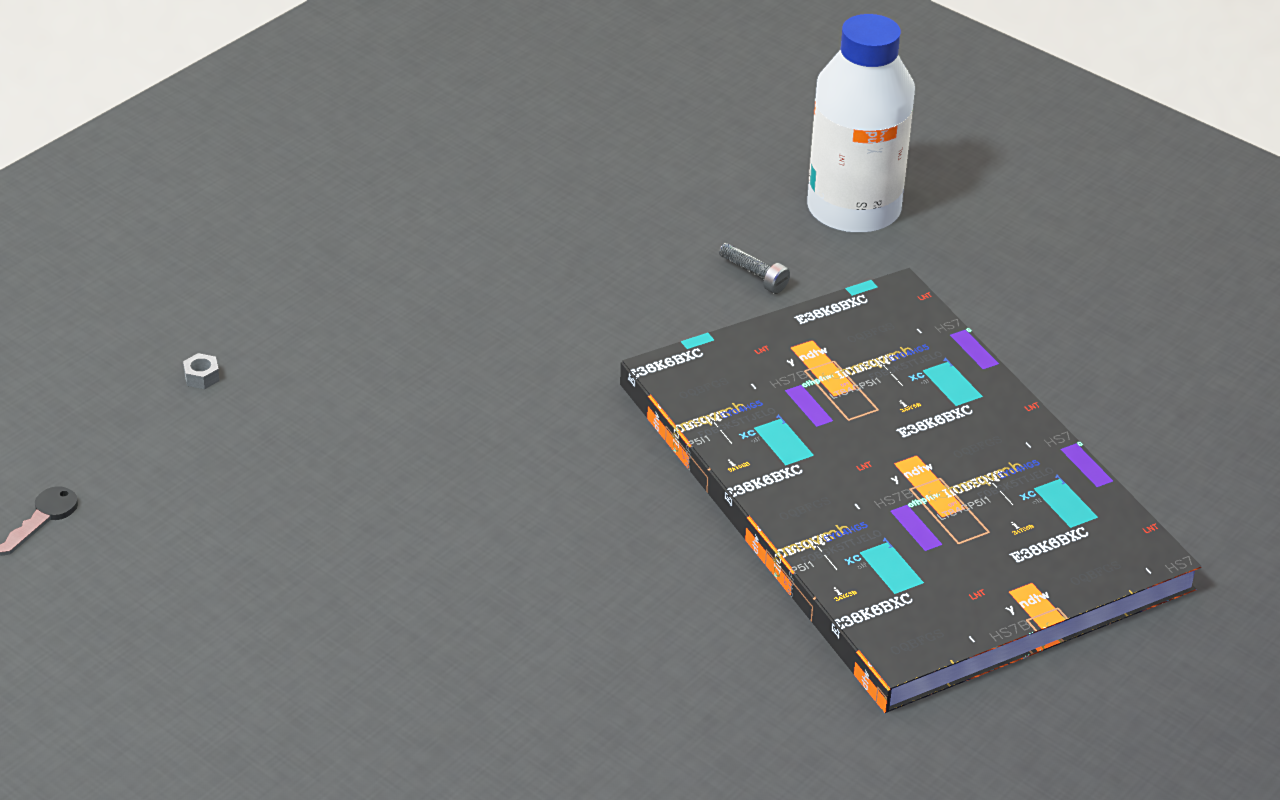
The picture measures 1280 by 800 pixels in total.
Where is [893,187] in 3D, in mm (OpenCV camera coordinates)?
(135, -113, 1419)

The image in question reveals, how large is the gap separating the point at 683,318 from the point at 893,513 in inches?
7.36

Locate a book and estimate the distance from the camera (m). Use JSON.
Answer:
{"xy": [905, 486], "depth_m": 1.254}

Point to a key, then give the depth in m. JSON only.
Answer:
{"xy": [43, 514], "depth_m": 1.242}

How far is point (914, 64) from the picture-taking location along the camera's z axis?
5.098 feet

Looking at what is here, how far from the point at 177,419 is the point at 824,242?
0.36 m

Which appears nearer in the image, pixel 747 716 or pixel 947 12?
pixel 747 716

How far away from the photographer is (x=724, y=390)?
4.277ft

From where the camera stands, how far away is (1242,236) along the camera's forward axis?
1.44 meters

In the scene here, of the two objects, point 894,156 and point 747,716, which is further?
point 894,156

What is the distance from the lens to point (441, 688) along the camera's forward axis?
1170 mm

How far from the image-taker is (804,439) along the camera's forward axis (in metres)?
1.28

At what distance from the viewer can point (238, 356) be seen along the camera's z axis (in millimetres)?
1337

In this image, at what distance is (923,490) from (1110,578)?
0.10 m

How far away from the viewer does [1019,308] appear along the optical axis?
4.538 feet

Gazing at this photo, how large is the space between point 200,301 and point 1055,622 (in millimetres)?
473

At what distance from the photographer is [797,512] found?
123.9cm

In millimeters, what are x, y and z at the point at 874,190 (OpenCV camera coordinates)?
(124, -111, 1412)

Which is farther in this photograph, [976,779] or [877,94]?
[877,94]
